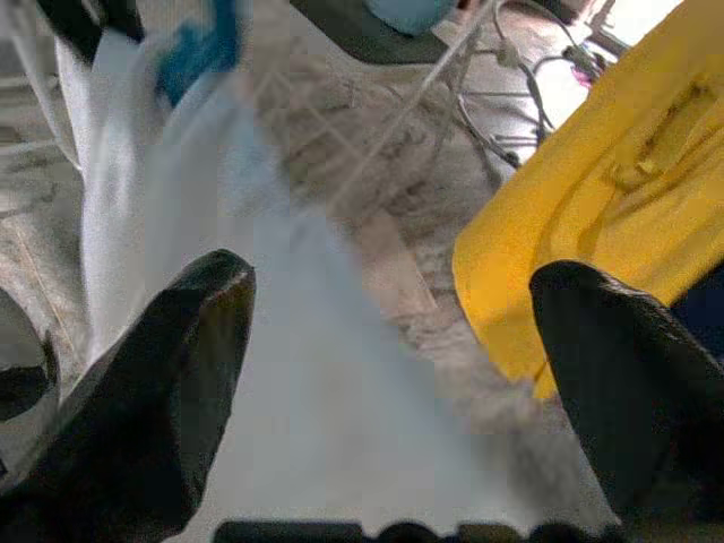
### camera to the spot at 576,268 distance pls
9.5 cm

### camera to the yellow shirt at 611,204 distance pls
68.6 cm

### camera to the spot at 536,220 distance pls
80.0 cm

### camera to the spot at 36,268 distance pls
87.2 cm

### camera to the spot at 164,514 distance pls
6.4 cm

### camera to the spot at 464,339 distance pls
103.8 cm

